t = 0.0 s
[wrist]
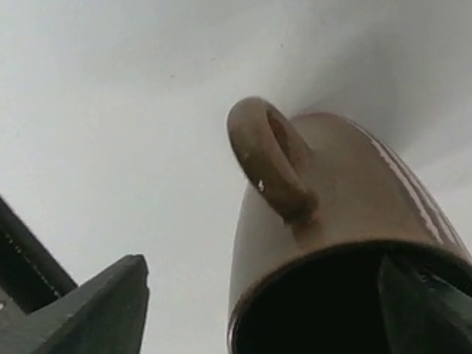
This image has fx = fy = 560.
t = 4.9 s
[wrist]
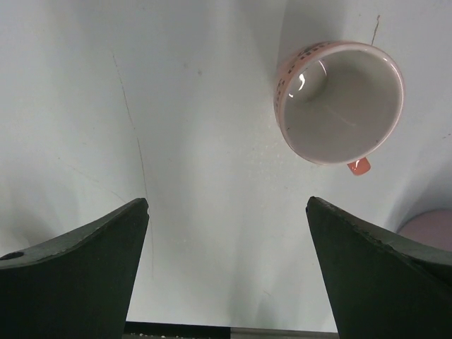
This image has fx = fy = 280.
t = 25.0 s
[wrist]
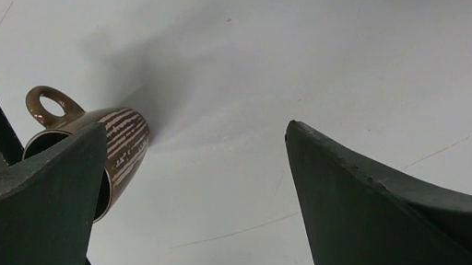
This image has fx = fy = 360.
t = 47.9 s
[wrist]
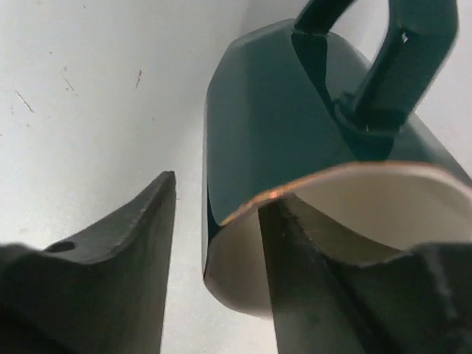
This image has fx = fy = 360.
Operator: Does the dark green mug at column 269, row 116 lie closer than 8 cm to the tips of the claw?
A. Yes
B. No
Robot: A
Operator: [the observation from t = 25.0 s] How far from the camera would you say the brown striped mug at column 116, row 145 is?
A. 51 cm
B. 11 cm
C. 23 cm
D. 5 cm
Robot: C
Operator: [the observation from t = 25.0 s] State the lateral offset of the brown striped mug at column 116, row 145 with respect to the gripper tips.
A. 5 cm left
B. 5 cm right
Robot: A
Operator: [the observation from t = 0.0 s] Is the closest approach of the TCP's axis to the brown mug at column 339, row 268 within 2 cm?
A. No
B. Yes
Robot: A
